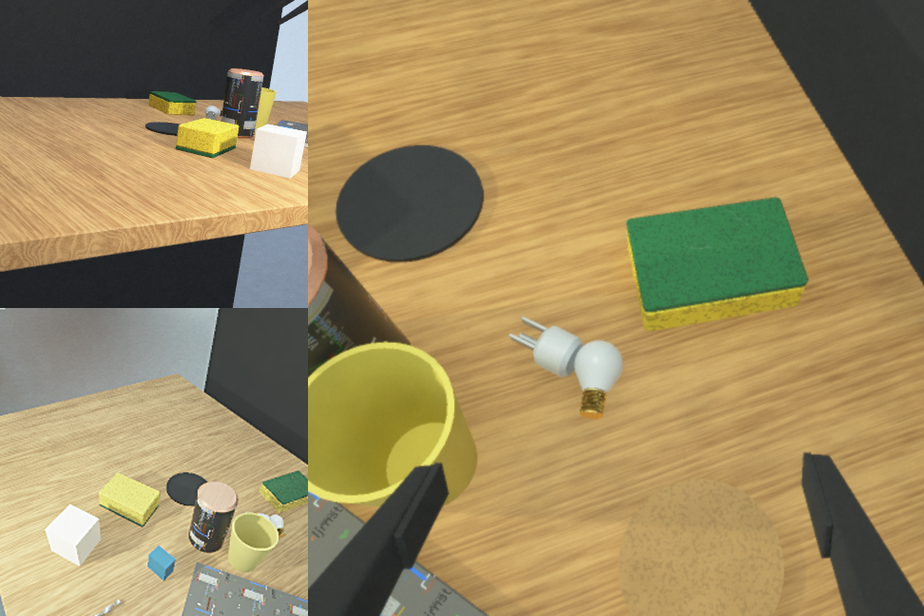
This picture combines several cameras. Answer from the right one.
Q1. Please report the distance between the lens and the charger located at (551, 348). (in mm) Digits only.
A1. 362

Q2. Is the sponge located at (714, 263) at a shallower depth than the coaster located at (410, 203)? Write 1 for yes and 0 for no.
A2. 1

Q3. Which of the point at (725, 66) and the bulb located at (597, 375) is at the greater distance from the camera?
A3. point at (725, 66)

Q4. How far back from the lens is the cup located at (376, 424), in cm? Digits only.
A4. 34.5

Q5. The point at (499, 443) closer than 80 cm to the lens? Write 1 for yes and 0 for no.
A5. 1

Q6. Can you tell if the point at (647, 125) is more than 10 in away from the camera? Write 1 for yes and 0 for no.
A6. 1

